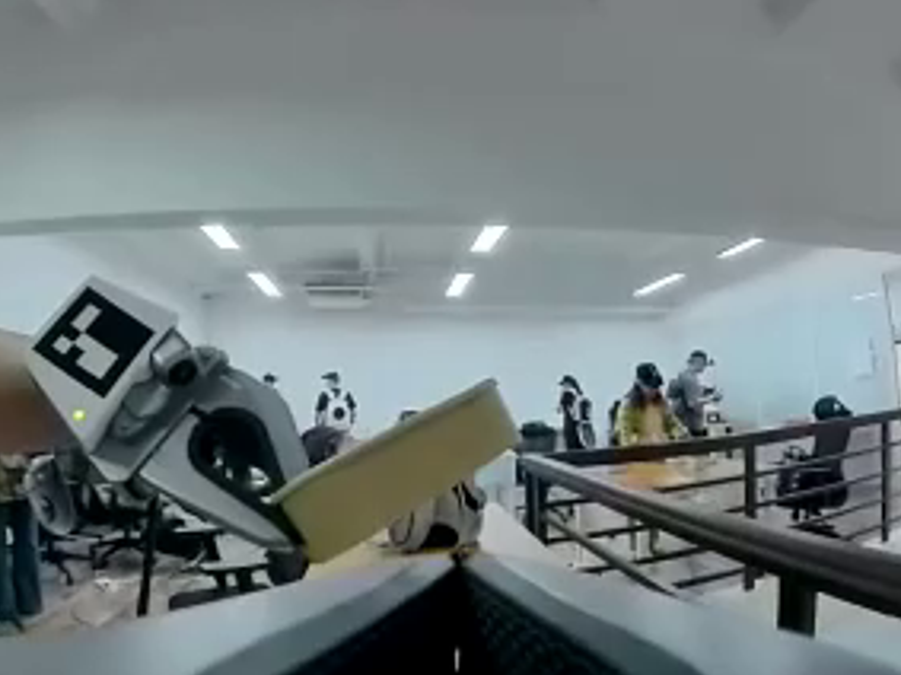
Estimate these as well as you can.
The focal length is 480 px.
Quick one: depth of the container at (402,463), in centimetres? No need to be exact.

About 27 centimetres.

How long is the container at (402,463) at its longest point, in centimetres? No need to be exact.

Around 14 centimetres, longest side.

